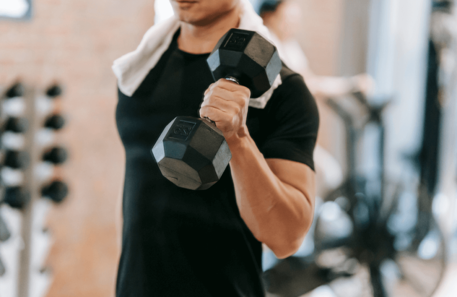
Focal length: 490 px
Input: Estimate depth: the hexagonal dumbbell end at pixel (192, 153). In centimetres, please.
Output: Its depth is about 92.3 centimetres.
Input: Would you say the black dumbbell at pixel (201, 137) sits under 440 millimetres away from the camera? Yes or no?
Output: No.
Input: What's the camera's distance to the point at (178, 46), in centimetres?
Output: Maybe 126.5 centimetres.
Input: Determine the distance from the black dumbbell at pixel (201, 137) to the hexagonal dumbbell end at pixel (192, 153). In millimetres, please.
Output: The distance is about 34 millimetres.
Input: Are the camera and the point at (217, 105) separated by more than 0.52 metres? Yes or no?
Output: Yes.
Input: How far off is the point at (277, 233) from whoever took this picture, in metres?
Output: Roughly 1.132 metres from the viewpoint.
